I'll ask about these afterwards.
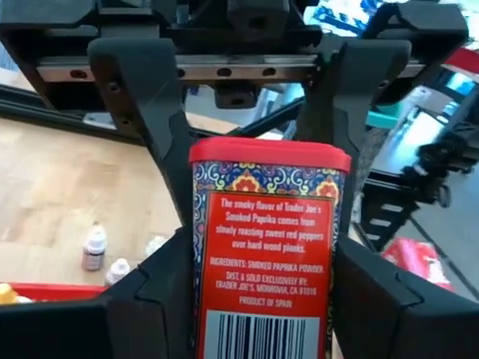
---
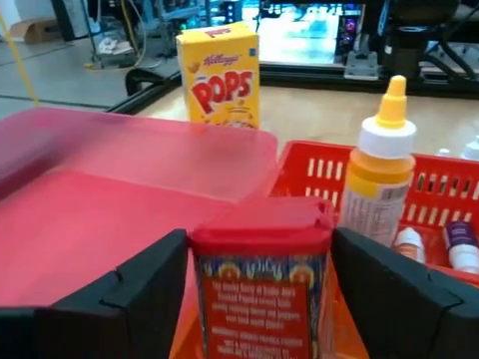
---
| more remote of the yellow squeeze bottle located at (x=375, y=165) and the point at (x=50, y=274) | The point at (x=50, y=274). |
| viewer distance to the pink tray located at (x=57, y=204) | 28.3 centimetres. |
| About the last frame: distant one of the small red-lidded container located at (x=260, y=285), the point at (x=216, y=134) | The point at (x=216, y=134). |
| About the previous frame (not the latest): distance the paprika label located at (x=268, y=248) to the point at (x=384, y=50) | 9.5 centimetres. |
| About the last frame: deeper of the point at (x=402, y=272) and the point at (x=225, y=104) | The point at (x=225, y=104). |
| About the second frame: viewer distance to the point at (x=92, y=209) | 27.6 centimetres. |
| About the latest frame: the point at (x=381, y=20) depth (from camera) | 49.2 centimetres. |
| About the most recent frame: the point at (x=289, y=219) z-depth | 10.2 centimetres. |
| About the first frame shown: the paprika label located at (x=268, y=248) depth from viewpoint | 8.5 centimetres. |
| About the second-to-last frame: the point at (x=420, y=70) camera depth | 15.5 centimetres. |
